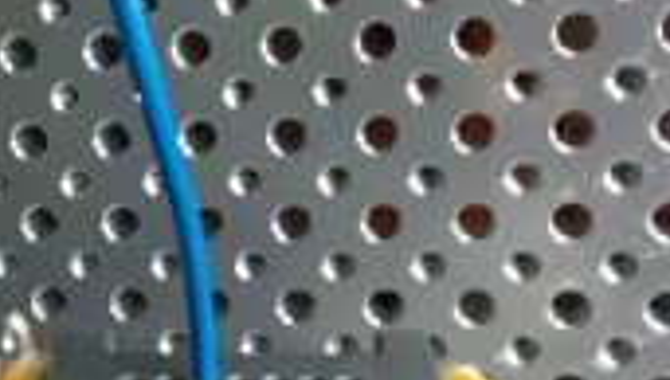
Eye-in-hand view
> Work out how far the surface at (x=413, y=154) is from the camera's viewpoint. I need it in centimetres. Just the number.
25.8
> How far does the camera sit from the surface at (x=350, y=25)? I need it in centimetres. Just the number.
25.1
> The surface at (x=605, y=1): less than 40 centimetres from camera? True or false?
true
> distance from camera to the surface at (x=640, y=248)? I need it in centimetres. Just the number.
25.8
> What's the distance to the surface at (x=240, y=272) from the camera position? I need it in centimetres. Just the number.
27.1
> What depth would a depth sensor at the camera report for the surface at (x=452, y=311)? I need it in centimetres. Just the number.
26.7
> Estimate how far from the lens the surface at (x=389, y=146) is. I need it in centimetres. Just the number.
26.1
